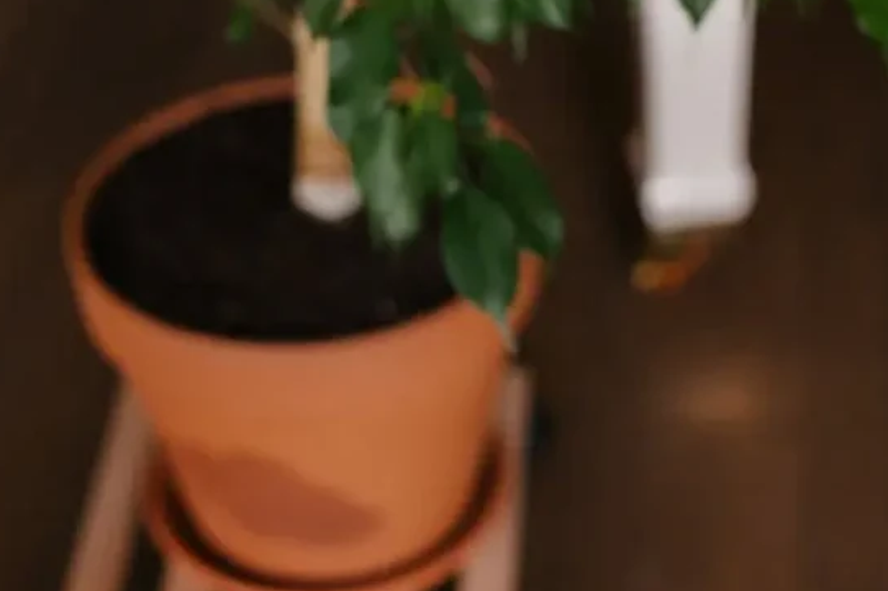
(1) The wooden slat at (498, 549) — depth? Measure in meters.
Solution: approx. 1.692 m
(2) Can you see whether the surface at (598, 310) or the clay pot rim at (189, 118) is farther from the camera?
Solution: the surface at (598, 310)
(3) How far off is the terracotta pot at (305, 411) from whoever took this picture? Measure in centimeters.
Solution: approx. 153.5 cm
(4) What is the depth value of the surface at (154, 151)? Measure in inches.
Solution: approx. 65.4 in
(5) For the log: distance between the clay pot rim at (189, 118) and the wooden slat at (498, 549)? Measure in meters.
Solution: approx. 0.337 m
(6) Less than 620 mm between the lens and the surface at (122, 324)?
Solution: no
